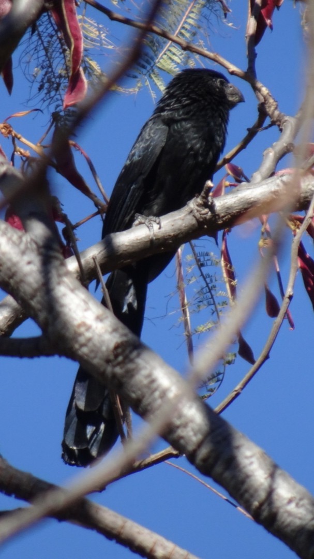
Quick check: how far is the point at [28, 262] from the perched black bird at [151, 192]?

0.354 meters

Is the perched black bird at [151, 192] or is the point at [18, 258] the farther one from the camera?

The perched black bird at [151, 192]

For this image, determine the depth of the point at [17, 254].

0.460 meters

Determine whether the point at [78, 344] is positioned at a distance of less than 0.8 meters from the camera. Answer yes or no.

Yes

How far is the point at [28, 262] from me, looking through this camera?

0.457 meters

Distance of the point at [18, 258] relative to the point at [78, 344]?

0.048 meters

